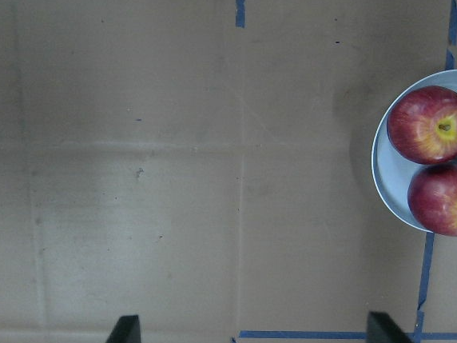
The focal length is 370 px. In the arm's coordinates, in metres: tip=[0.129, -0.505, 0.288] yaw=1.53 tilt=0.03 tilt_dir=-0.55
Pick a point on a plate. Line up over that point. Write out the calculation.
Plate: pixel (393, 170)
Going straight down, the gripper lands at: (238, 208)
Offset right in the picture: about 0.179 m
Offset up in the picture: about 0.043 m
Picture right, in the arm's axes = (cos(yaw), sin(yaw)) = (cos(1.53), sin(1.53)) = (0.041, 0.999)
Picture up, in the arm's axes = (-sin(yaw), cos(yaw)) = (-0.999, 0.041)
Move = offset right * picture right + offset up * picture up = 0.179 * (0.041, 0.999) + 0.043 * (-0.999, 0.041) = (-0.036, 0.181) m
New position = tip + move = (0.129, -0.505) + (-0.036, 0.181) = (0.093, -0.324) m
Length of the move = sqrt((-0.036)^2 + 0.181^2) = 0.185 m
Lined up before moving (within 0.02 m)? 0.185 >= 0.02, so no
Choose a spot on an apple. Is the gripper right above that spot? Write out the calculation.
Apple: pixel (432, 121)
Going straight down, the gripper lands at: (238, 208)
Offset right in the picture: about 0.186 m
Offset up in the picture: about 0.096 m
Picture right, in the arm's axes = (cos(yaw), sin(yaw)) = (cos(1.53), sin(1.53)) = (0.041, 0.999)
Picture up, in the arm's axes = (-sin(yaw), cos(yaw)) = (-0.999, 0.041)
Move = offset right * picture right + offset up * picture up = 0.186 * (0.041, 0.999) + 0.096 * (-0.999, 0.041) = (-0.088, 0.190) m
New position = tip + move = (0.129, -0.505) + (-0.088, 0.190) = (0.041, -0.315) m
Length of the move = sqrt((-0.088)^2 + 0.190^2) = 0.209 m
Lined up (within 0.02 m)? 0.209 >= 0.02, so no
